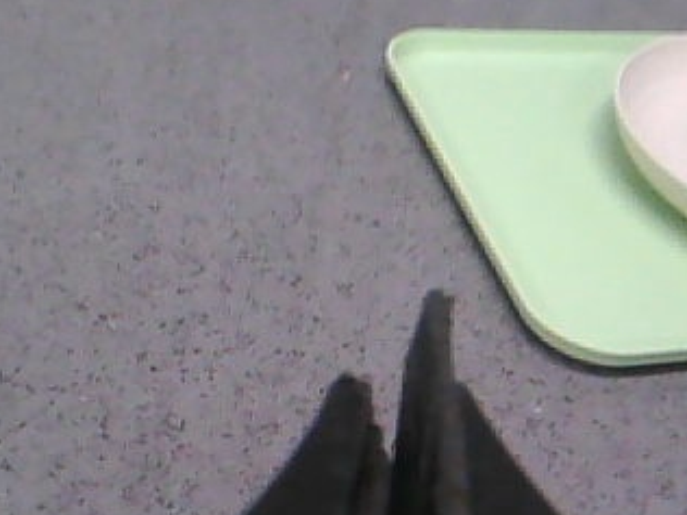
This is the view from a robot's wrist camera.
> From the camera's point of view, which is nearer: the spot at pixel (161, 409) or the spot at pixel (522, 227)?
the spot at pixel (161, 409)
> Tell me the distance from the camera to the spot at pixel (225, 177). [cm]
roughly 48.5 cm
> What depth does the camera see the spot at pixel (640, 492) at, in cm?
roughly 36.1 cm
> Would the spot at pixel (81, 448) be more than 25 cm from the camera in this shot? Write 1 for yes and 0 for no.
1
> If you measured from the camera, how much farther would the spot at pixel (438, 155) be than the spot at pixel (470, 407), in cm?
roughly 39.3 cm
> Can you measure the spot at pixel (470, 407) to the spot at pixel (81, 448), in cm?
roughly 26.4 cm
